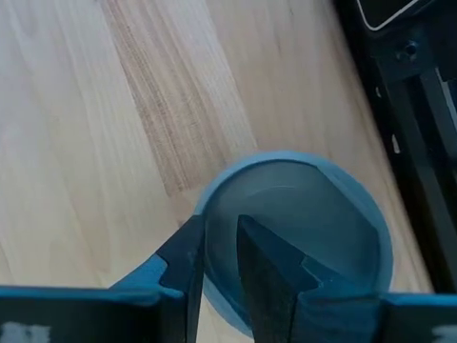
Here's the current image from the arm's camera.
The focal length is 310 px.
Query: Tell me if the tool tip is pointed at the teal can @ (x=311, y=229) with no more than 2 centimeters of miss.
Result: no
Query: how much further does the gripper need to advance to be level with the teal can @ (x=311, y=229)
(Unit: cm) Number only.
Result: 2.0
